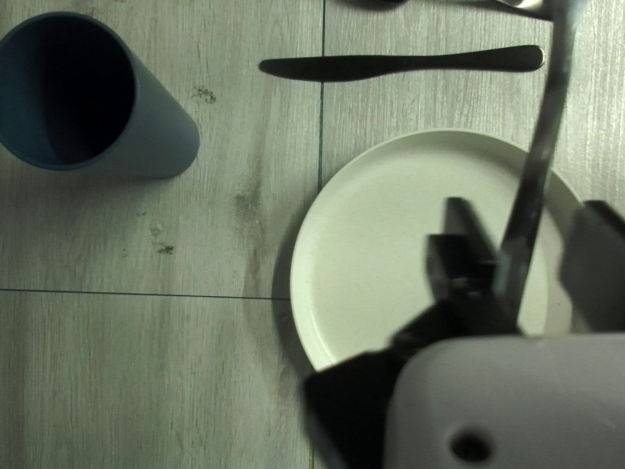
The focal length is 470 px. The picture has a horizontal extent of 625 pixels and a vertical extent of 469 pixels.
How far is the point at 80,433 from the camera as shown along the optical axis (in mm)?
421

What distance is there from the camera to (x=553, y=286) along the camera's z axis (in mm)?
383

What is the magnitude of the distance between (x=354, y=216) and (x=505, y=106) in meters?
0.16

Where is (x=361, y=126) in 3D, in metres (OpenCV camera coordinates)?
(0.042, -0.093, 0.400)

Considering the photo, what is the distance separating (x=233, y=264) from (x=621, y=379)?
35.8 centimetres

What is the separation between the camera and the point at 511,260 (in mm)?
130

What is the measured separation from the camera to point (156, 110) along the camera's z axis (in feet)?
0.96

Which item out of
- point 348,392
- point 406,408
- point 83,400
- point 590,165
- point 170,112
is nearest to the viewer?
point 406,408

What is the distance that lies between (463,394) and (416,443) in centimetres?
1.1

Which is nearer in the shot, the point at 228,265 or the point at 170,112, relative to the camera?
the point at 170,112

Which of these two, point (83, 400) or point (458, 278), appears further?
point (83, 400)

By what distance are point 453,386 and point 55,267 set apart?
0.43 m

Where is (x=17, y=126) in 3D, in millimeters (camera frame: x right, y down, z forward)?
(-174, -64, 285)

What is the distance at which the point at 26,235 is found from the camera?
0.42m

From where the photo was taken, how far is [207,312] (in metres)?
0.41

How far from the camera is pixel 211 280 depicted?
411 mm

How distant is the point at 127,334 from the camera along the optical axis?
1.369 feet

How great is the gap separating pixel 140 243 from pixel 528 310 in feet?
1.11

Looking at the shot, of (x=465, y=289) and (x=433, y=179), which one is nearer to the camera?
(x=465, y=289)

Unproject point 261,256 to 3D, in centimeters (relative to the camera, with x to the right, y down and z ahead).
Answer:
(-4.4, 1.9, 40.7)

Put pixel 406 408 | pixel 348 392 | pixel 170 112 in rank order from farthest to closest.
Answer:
pixel 170 112, pixel 348 392, pixel 406 408

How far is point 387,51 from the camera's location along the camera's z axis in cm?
39.8

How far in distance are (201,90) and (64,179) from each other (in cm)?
14.4
